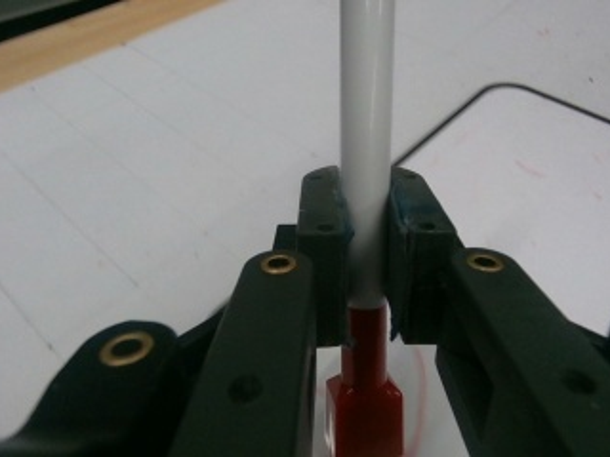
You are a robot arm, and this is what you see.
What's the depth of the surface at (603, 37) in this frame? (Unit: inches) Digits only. 9.7
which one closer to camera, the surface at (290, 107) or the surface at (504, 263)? surface at (504, 263)
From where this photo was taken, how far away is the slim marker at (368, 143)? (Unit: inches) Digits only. 3.6
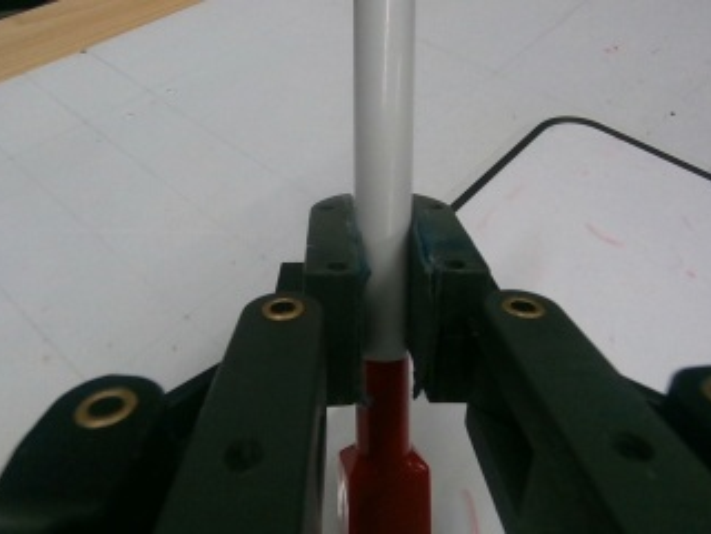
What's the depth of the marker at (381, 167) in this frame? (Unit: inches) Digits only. 3.6
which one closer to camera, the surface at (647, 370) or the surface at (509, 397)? surface at (509, 397)
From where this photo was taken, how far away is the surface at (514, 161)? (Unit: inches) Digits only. 7.1
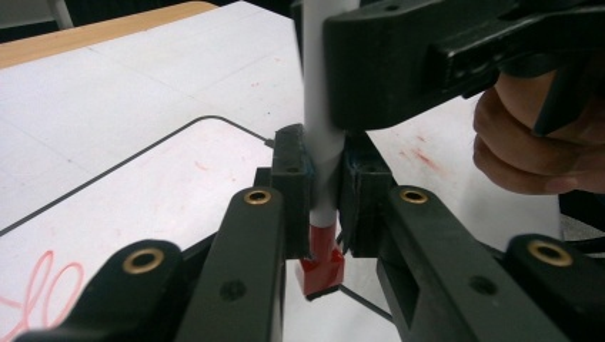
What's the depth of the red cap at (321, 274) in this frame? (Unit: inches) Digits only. 4.0
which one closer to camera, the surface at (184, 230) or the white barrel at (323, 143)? white barrel at (323, 143)
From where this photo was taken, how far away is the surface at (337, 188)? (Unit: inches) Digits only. 3.8
